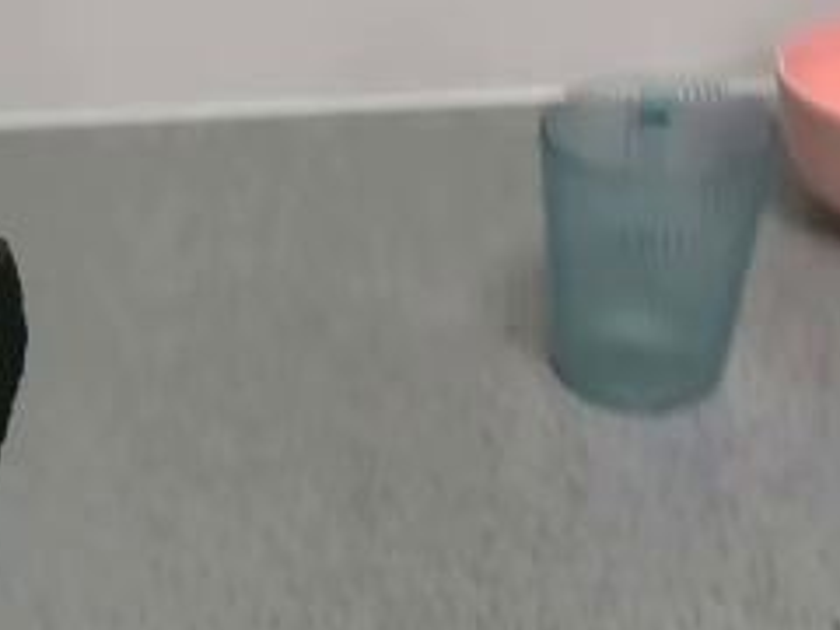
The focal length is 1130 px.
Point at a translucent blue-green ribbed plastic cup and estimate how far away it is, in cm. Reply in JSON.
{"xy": [617, 274], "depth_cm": 41.4}
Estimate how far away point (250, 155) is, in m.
0.669
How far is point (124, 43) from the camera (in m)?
0.699
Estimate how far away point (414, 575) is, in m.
0.392
